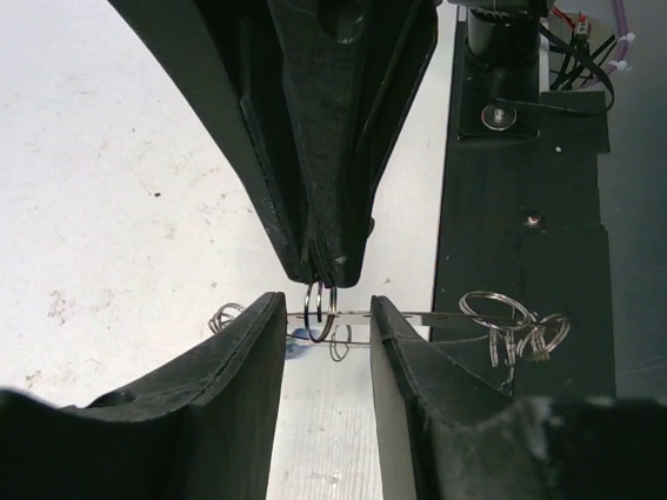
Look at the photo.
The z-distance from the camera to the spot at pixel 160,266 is 48.0 centimetres.
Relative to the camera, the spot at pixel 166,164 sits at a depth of 52.8 centimetres.
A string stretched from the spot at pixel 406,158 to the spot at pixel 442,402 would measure 41.0 centimetres.
